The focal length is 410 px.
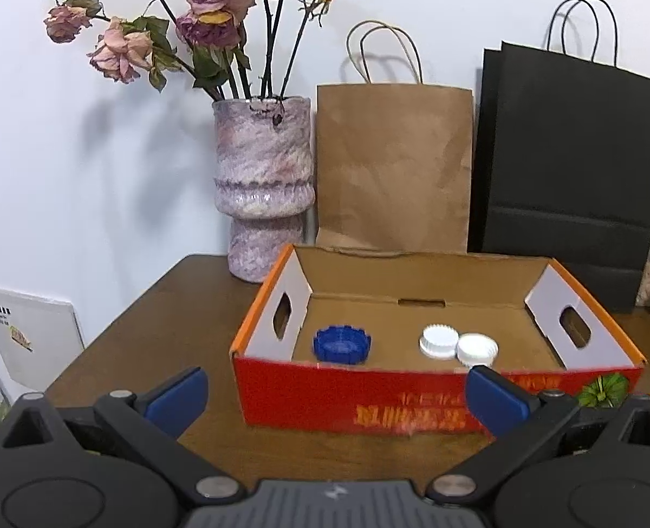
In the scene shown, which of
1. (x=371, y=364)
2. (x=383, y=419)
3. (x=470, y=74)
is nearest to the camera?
(x=383, y=419)

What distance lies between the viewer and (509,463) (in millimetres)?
63

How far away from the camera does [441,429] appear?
0.927ft

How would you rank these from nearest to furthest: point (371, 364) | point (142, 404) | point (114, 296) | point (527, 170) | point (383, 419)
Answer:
point (142, 404)
point (383, 419)
point (371, 364)
point (527, 170)
point (114, 296)

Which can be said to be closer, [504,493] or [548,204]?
[504,493]

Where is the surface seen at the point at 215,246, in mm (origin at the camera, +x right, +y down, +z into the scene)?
(-184, -29, 660)

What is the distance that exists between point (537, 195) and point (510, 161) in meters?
0.05

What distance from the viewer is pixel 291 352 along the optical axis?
383 millimetres

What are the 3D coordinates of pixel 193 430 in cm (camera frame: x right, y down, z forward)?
(-10.6, 13.3, 29.2)

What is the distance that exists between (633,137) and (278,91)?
490 mm

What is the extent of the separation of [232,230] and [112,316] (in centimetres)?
42.7

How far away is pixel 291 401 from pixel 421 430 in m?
0.10

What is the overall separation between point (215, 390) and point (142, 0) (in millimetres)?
606

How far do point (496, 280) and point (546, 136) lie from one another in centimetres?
18.7

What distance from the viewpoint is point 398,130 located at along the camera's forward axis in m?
0.49

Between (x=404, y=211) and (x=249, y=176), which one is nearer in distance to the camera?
(x=249, y=176)

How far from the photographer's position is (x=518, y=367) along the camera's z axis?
1.198 feet

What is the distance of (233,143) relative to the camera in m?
0.46

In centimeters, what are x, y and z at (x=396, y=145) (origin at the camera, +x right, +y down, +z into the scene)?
(8.9, -15.0, 49.1)

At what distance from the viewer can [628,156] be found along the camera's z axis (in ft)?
1.28

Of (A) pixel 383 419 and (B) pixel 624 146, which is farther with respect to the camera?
(B) pixel 624 146

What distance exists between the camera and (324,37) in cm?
50.7

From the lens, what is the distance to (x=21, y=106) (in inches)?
24.11
